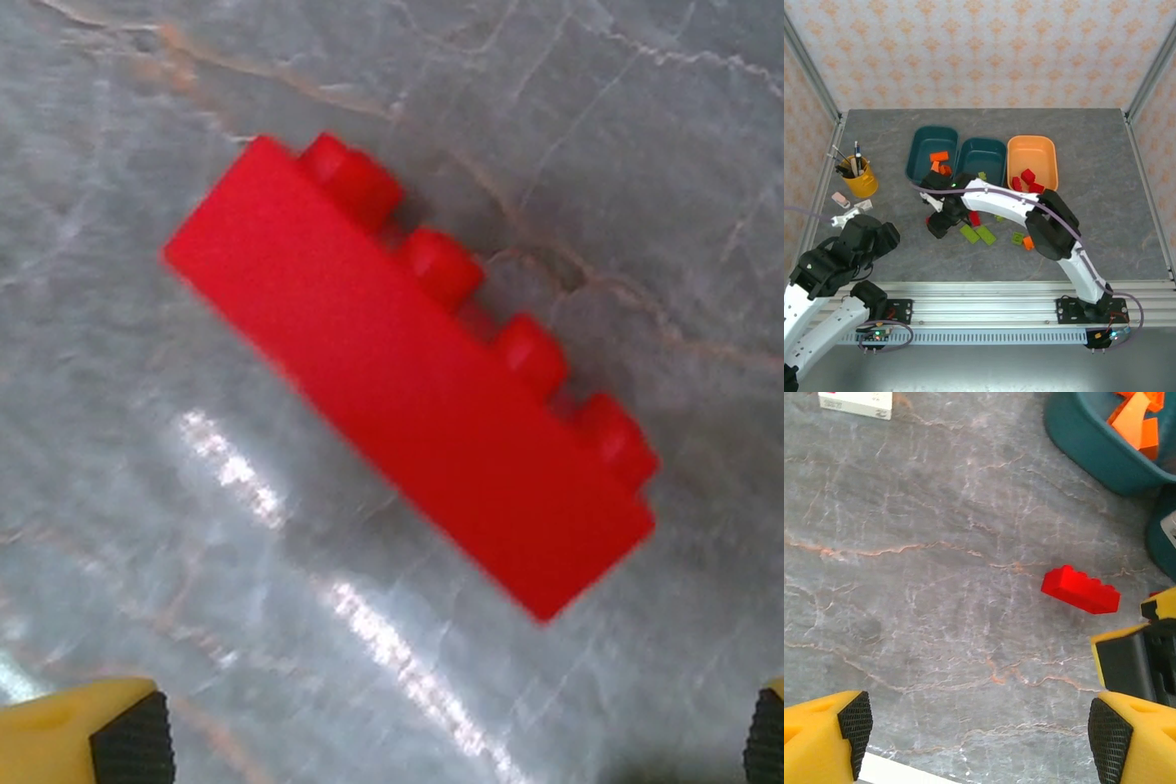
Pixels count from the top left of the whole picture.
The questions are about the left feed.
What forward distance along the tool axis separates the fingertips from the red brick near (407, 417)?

Looks like 1.3cm.

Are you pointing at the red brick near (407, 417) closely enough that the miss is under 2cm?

No

